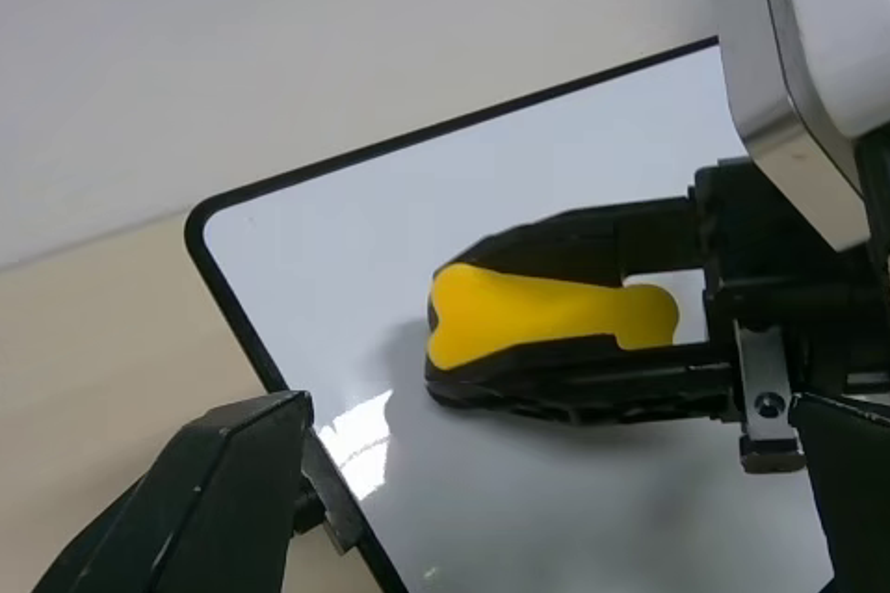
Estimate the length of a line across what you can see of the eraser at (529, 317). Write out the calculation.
Physical size ~ 6.1 cm
Opposite edges: (437, 317), (677, 317)
Apparent size = 677 - 437 = 240 px
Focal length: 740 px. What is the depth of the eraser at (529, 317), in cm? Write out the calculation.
Depth = focal length * physical size / apparent size = 740 * 6.1 / 240 = 18.8 cm
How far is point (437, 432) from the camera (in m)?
0.193
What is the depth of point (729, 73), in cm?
11.2
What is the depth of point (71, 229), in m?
0.435
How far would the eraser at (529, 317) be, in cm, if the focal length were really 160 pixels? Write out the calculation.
Depth = focal length * physical size / apparent size = 160 * 6.1 / 240 = 4.1 cm
